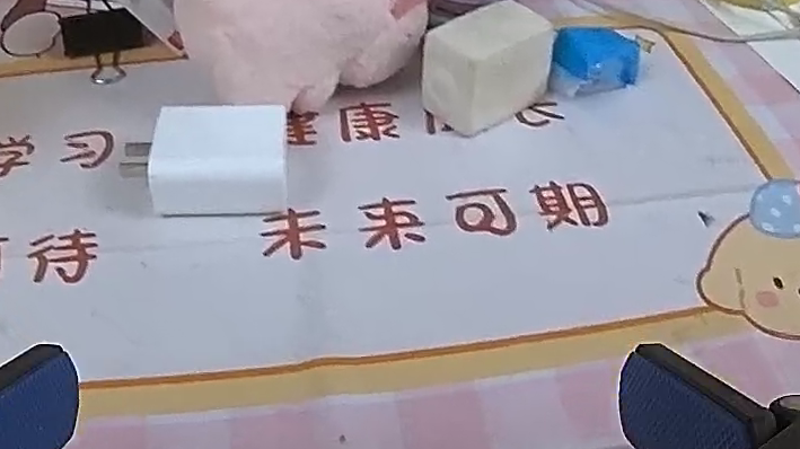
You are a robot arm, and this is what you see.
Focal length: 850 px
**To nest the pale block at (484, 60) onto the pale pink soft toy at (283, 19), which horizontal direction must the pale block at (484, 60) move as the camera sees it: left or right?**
left

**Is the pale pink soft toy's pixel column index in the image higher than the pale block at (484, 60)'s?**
no

